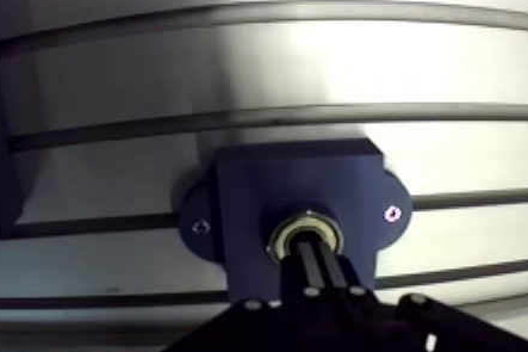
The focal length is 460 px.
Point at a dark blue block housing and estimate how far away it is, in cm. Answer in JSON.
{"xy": [254, 185], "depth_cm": 20.0}
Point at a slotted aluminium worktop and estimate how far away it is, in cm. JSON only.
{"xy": [516, 149], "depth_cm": 21.6}
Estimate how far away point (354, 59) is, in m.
0.198
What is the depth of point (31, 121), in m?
0.210
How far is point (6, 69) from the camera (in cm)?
19.8
